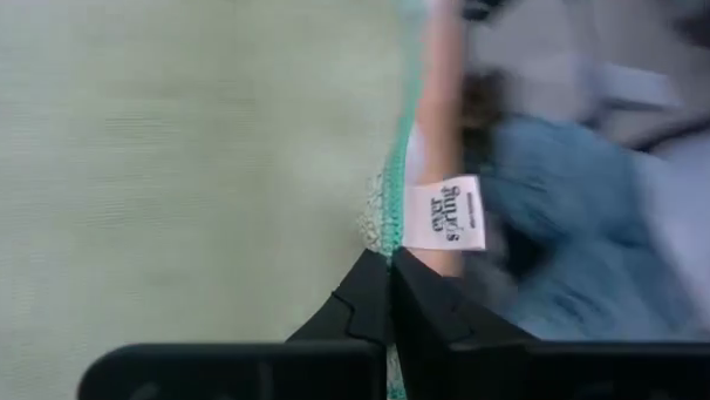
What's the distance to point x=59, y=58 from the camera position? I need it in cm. approximately 20.9cm
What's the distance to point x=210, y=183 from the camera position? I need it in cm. approximately 22.4cm
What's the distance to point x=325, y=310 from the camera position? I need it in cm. approximately 6.9cm
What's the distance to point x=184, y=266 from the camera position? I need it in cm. approximately 20.3cm
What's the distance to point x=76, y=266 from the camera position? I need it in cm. approximately 18.1cm
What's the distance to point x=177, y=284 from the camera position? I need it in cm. approximately 19.9cm
